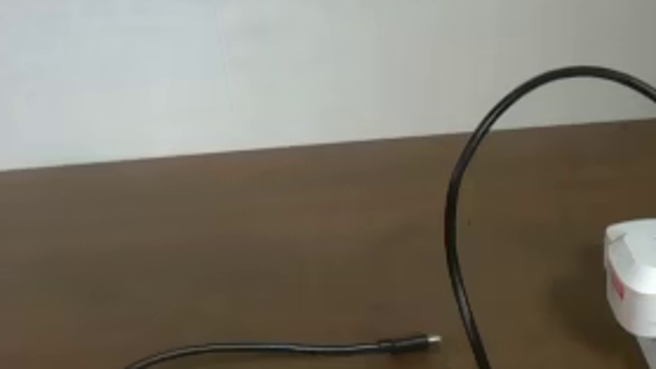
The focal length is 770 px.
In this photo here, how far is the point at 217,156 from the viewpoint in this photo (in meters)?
0.630

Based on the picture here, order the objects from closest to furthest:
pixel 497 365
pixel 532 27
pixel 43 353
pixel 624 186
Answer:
pixel 497 365 < pixel 43 353 < pixel 624 186 < pixel 532 27

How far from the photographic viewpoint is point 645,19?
0.567 m

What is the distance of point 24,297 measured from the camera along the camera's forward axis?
46.7 cm

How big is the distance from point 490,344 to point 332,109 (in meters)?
0.286

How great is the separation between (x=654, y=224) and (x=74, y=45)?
1.468 ft

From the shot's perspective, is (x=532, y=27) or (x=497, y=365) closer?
(x=497, y=365)

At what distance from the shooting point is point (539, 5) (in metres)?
0.569

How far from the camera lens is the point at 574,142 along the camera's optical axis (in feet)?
1.900

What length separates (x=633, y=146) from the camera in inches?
22.02

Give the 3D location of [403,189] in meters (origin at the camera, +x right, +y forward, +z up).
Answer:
(0.054, 0.541, -0.004)

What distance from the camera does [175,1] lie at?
582mm

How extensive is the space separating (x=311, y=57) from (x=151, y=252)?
200 millimetres

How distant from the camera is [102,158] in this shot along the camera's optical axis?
643 mm

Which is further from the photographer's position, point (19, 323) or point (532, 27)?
point (532, 27)

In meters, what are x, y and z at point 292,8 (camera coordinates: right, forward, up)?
(-0.026, 0.581, 0.131)

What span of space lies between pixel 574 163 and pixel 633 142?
0.058m

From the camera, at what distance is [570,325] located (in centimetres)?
38.3

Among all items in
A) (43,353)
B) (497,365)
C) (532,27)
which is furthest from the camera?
(532,27)

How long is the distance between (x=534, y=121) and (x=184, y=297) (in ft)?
1.056

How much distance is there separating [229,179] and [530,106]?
244mm

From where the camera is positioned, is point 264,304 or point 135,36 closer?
point 264,304

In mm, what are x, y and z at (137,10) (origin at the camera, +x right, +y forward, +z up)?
(-142, 588, 130)
